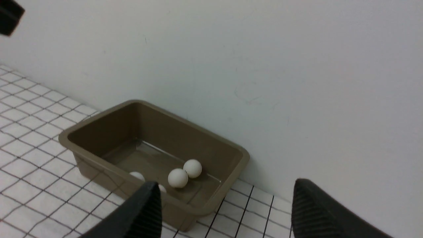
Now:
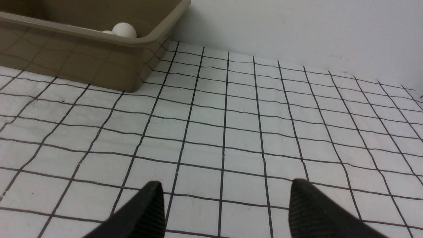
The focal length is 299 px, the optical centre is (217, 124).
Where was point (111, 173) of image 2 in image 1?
out of view
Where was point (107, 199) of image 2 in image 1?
out of view
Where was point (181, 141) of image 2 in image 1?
out of view
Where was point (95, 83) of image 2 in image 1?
hidden
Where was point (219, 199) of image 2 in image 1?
out of view
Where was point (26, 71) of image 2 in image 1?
[114, 193]
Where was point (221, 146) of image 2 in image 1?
out of view
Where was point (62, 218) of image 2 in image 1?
out of view
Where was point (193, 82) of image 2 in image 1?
[235, 229]
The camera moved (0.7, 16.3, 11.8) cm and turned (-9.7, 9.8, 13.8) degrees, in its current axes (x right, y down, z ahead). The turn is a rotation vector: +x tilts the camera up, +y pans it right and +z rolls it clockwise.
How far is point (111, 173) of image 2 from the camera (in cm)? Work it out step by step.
Same point in image 1: out of view, so can't triangulate
Depth by eye ≈ 30.1 cm
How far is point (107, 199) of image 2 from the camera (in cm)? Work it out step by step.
Same point in image 1: out of view, so can't triangulate
Depth by eye ≈ 27.7 cm
